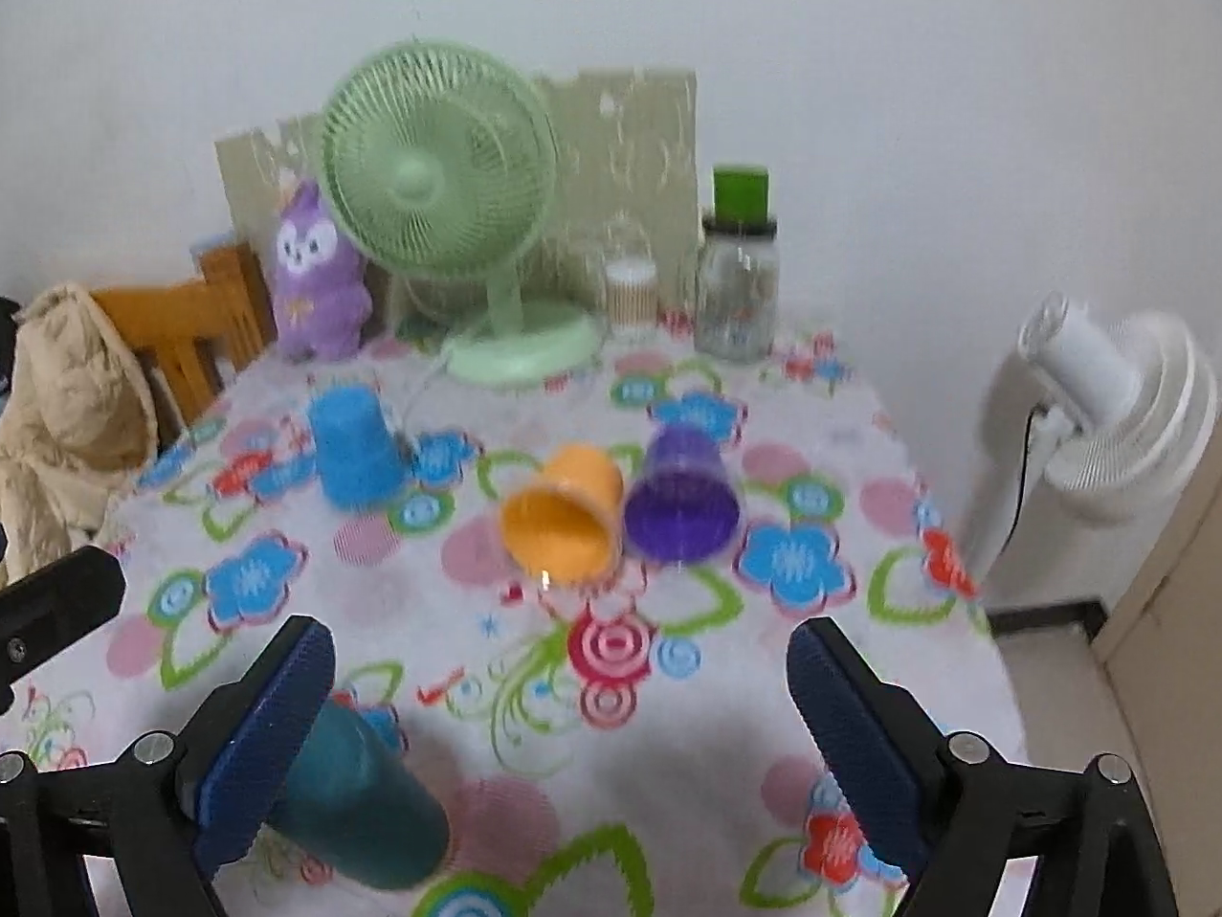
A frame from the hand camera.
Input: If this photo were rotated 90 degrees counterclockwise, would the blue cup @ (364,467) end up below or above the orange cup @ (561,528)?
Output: below
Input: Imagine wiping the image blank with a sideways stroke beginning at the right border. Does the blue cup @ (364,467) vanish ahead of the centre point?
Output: no
